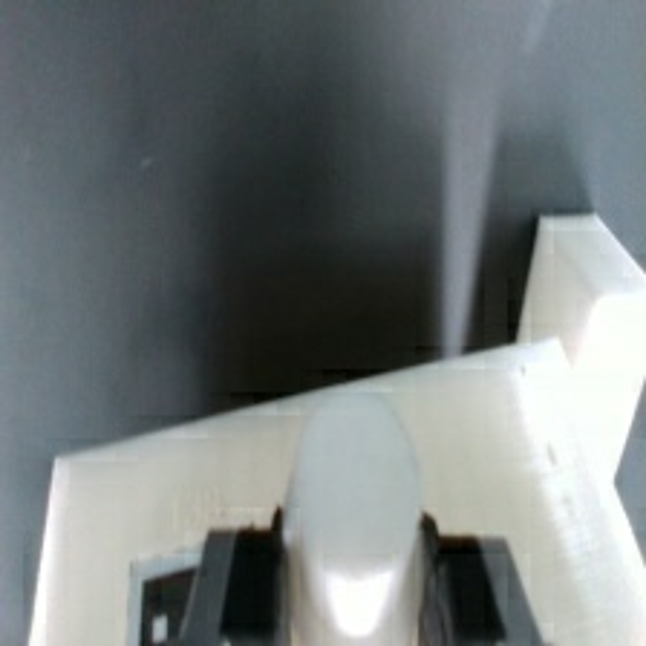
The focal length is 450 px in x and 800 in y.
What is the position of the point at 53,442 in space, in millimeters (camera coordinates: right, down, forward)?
(-84, 21, 140)

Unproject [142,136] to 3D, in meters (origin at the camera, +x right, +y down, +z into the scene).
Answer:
(-0.047, -0.026, 0.116)

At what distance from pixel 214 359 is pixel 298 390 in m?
0.027

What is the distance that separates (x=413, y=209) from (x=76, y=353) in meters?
0.101

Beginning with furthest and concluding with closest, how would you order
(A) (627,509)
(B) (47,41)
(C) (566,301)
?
(A) (627,509) → (C) (566,301) → (B) (47,41)

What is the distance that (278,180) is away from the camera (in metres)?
0.126

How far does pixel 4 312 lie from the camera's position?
0.408ft

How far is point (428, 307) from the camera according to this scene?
14.8 cm

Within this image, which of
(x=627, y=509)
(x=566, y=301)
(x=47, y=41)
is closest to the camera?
(x=47, y=41)

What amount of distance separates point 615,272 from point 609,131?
27mm

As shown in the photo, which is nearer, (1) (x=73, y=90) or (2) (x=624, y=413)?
(1) (x=73, y=90)

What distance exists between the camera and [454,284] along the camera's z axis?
0.481ft

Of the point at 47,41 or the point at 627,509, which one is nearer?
the point at 47,41

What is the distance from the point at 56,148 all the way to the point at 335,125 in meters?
0.071

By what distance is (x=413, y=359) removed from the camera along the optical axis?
15.3cm

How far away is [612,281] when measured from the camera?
0.125 meters

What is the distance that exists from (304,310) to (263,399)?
0.074 ft

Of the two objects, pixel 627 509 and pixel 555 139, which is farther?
pixel 627 509

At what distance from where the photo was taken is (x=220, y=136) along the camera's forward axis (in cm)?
11.9

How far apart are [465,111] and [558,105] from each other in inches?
1.12

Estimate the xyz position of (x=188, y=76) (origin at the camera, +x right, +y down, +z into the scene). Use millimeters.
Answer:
(-34, -34, 113)

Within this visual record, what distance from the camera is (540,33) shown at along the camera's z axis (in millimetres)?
125

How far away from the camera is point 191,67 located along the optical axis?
0.113 metres
